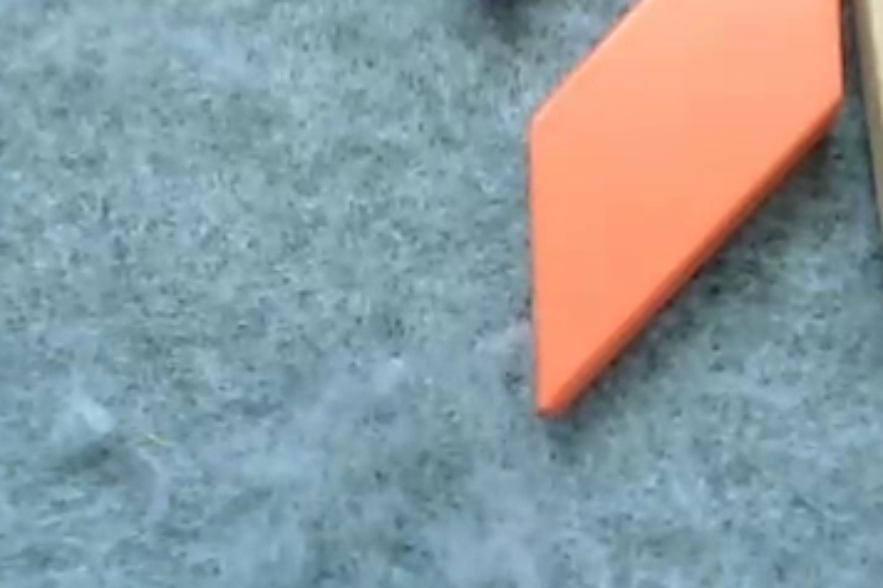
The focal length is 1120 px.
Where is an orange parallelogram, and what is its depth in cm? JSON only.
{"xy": [710, 90], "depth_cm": 12.6}
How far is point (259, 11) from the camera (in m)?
0.145
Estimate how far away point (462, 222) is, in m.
0.139
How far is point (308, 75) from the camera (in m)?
0.143
